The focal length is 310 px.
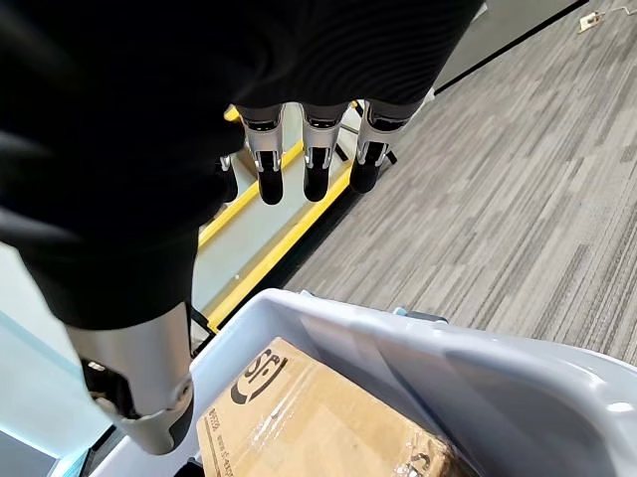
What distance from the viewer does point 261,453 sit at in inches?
8.33

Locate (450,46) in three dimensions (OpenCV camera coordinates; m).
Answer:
(0.033, -0.047, 0.071)

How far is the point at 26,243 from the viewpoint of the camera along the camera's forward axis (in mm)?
48

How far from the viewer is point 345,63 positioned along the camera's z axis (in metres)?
0.070

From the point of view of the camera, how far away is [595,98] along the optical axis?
916 mm

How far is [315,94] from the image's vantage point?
0.079 meters

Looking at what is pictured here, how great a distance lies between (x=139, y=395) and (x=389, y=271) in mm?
1010

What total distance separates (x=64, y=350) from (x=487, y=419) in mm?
1927

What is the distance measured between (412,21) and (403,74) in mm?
14

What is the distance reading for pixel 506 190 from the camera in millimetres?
909

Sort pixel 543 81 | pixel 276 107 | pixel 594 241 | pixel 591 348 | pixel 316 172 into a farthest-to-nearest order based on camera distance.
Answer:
pixel 543 81 → pixel 594 241 → pixel 591 348 → pixel 316 172 → pixel 276 107

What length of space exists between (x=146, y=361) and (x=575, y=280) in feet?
2.484

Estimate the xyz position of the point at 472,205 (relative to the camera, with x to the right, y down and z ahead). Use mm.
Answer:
(517, -150, 970)

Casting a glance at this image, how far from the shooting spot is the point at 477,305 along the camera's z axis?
706mm

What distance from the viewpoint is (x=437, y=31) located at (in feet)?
0.214

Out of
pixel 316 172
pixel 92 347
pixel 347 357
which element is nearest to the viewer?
pixel 92 347

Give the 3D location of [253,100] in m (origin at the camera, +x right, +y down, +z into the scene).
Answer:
(-0.014, -0.042, 0.086)

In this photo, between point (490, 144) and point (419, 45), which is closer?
point (419, 45)

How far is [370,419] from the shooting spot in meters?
0.165

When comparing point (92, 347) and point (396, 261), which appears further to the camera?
point (396, 261)

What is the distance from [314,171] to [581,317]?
2.018 ft

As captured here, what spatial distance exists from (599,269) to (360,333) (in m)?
0.626

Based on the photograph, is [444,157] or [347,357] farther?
[444,157]
